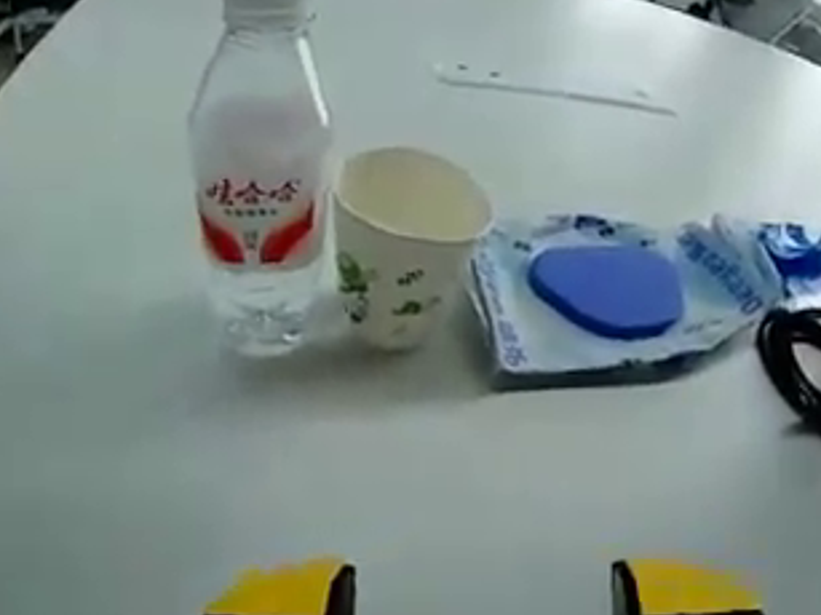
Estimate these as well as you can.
- A caption banner slides in from one edge of the photo. From which edge, bottom or top, must it come to cover the blue flowered tissue pack before the plastic bottle at column 258, row 121?
- bottom
- Is pulling the plastic bottle at column 258, row 121 to the left in the photo a way to move it away from the paper cup?
- yes
- In 'the paper cup is ___ the camera than the plastic bottle at column 258, row 121', which phrase, closer to or farther from, would make the sentence right?
- farther from
- After releasing the blue flowered tissue pack, which way in the camera image should the wrist move to get to the paper cup, right or left?
- left
- In a Cartesian frame with y pointing up over the image, would subtracting the y of the plastic bottle at column 258, row 121 from the y of the paper cup give a negative or positive number?
- negative
- Of the two upright gridlines in a rule-of-thirds overlay, which one, right or left, is closer to the blue flowered tissue pack?
- right
